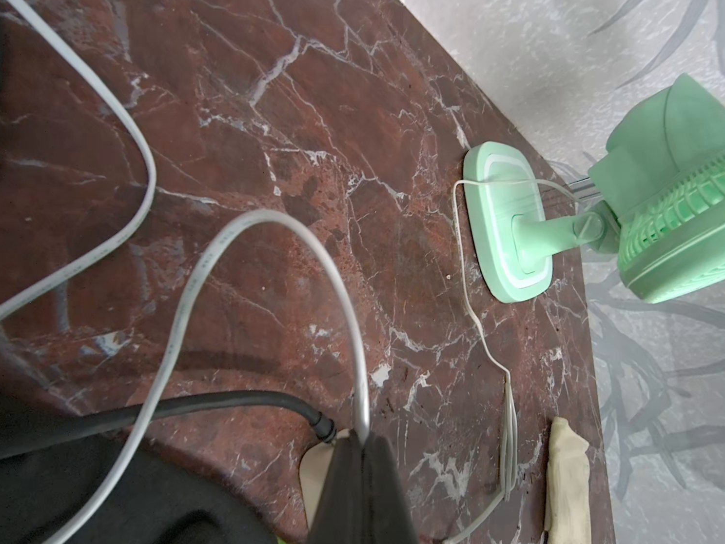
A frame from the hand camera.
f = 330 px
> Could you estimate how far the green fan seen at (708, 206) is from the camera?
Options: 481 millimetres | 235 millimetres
235 millimetres
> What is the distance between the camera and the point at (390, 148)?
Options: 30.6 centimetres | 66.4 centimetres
30.6 centimetres
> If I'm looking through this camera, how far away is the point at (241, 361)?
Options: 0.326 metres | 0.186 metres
0.186 metres
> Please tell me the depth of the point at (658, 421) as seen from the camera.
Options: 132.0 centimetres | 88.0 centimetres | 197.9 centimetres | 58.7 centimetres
58.7 centimetres
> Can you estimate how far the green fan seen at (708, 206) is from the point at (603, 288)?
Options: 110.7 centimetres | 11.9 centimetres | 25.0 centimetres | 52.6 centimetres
52.6 centimetres
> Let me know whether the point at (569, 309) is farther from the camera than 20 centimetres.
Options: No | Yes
Yes
